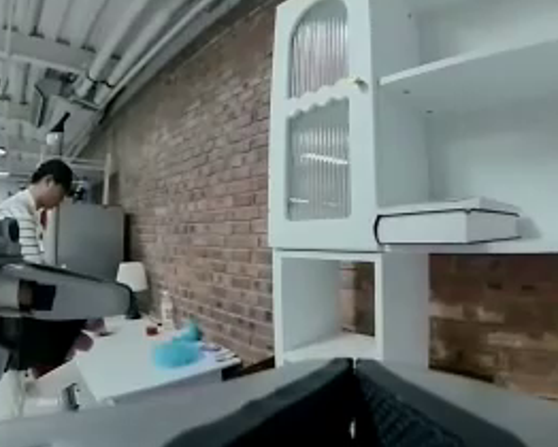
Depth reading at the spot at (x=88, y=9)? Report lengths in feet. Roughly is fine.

~7 feet

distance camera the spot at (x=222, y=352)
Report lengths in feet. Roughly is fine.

~5 feet

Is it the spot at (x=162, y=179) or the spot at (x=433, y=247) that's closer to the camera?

The spot at (x=433, y=247)

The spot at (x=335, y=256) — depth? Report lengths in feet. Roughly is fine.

~2 feet

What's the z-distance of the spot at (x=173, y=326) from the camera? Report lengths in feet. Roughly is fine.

~6 feet

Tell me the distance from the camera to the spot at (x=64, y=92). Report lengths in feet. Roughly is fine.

~9 feet

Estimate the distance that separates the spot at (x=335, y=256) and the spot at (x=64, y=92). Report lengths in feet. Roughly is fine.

~11 feet

